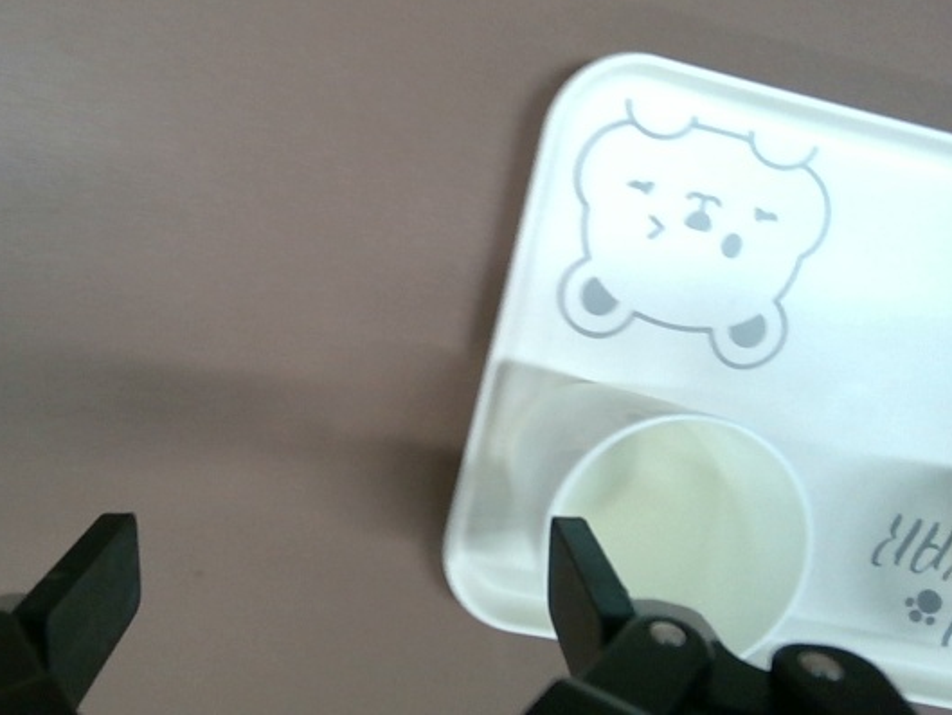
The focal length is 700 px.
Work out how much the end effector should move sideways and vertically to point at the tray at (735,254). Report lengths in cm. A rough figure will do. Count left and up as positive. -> [-14, +7]
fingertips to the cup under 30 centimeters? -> Yes.
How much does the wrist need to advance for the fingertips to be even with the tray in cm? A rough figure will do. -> 11
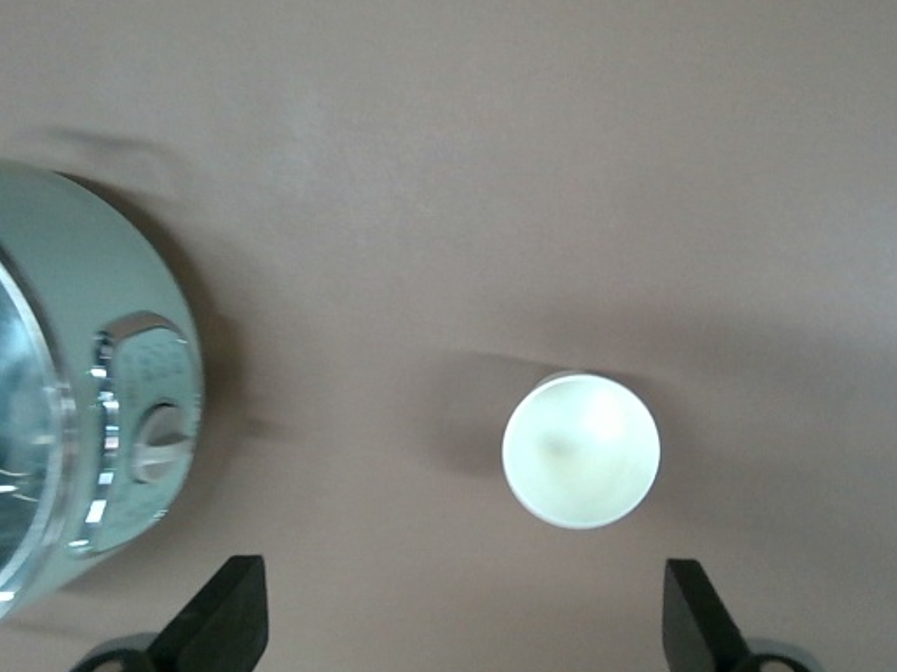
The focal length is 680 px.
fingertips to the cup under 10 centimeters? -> No.
